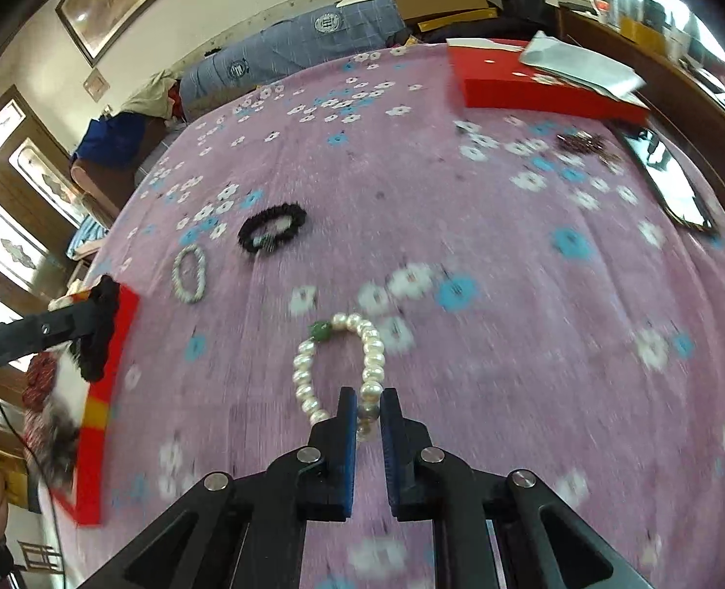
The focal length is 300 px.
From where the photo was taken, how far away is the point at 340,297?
18.6cm

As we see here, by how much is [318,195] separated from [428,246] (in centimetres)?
11.2

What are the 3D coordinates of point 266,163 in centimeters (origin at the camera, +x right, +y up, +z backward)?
(-10.9, 15.1, -30.6)

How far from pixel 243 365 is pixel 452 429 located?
13.4 centimetres

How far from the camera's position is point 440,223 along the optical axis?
0.194 meters

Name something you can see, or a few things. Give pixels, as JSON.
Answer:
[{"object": "pearl bracelet", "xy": [342, 367]}]

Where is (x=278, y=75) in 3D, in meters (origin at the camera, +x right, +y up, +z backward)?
(-0.435, 1.167, -1.222)

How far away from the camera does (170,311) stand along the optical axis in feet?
0.758

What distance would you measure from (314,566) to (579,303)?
208 millimetres

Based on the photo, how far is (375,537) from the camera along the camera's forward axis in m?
0.111

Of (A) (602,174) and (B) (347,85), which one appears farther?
(B) (347,85)

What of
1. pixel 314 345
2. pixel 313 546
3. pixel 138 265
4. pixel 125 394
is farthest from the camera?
pixel 138 265

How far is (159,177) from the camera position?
16.90 inches

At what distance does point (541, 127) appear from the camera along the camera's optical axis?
0.223 meters

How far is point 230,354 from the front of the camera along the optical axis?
188 mm

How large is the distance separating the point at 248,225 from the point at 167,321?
0.113 metres

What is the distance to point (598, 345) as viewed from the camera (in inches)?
4.94

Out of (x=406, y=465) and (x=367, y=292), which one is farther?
(x=367, y=292)
